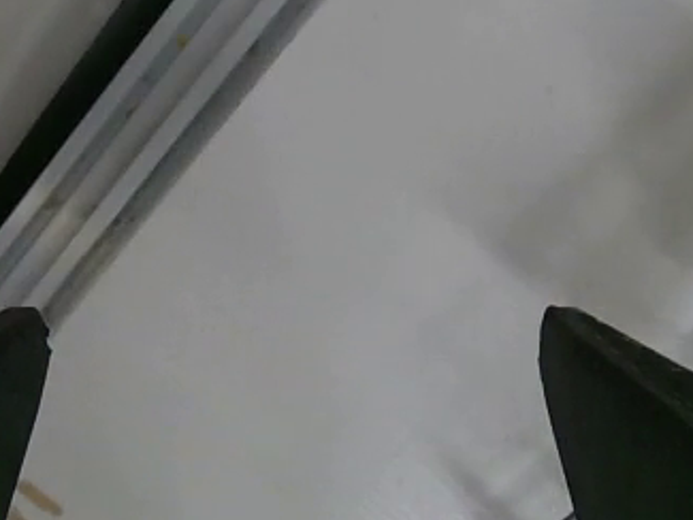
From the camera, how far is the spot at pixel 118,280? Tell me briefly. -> Approximately 15.9 in.
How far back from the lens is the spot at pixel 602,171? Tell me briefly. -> Close to 14.8 in.
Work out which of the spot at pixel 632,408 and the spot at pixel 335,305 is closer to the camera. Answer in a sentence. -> The spot at pixel 632,408 is in front.
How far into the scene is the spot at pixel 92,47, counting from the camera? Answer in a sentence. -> It's roughly 16.4 in from the lens.
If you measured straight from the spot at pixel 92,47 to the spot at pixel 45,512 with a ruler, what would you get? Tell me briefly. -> 9.5 in
